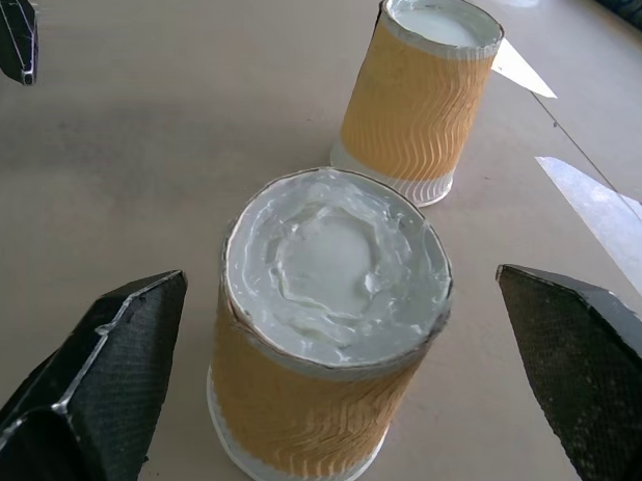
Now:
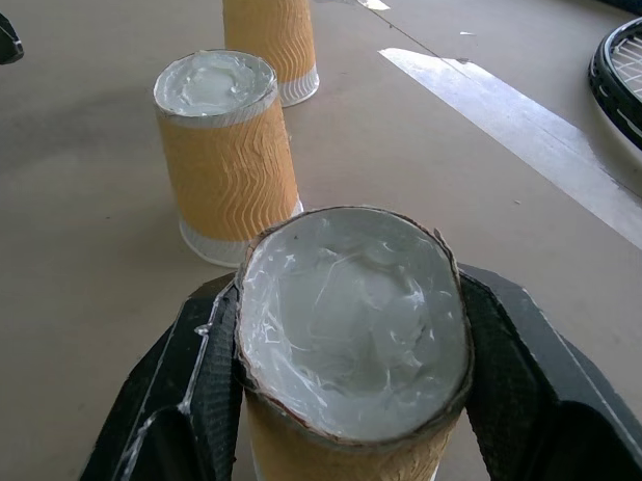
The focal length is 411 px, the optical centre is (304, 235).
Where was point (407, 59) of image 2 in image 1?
[572, 181]
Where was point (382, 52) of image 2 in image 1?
[541, 160]
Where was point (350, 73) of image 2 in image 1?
[494, 180]
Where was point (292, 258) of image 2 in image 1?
moved
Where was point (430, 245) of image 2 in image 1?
moved
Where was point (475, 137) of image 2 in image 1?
out of view
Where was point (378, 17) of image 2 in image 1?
[541, 106]
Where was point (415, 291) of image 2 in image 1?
moved
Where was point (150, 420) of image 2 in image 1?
on the gripper
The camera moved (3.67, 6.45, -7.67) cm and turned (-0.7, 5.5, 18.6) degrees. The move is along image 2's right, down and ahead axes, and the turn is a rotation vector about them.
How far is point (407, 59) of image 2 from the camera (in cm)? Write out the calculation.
In image 1: (572, 181)
Lens distortion: small
With the camera's turn undone = (572, 181) rotated by (0.7, -5.5, -18.6) degrees = (490, 106)
Disparity in x = 490 - 407 = 83 px
Pixels from centre = 490 - 304 = 186 px
Depth = (focal length * move right - pixels from centre * move ahead) / disparity = (411 * 3.67 - 186 * (-7.67)) / 83 = (1508.37 - (-1426.62)) / 83 = 2934.99 / 83 = 35.4 cm
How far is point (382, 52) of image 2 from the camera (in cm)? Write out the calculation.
In image 1: (541, 160)
Lens distortion: small
With the camera's turn undone = (541, 160) rotated by (0.7, -5.5, -18.6) degrees = (458, 96)
Disparity in x = 458 - 382 = 76 px
Pixels from centre = 458 - 304 = 154 px
Depth = (focal length * move right - pixels from centre * move ahead) / disparity = (411 * 3.67 - 154 * (-7.67)) / 76 = (1508.37 - (-1181.18)) / 76 = 2689.55 / 76 = 35.4 cm
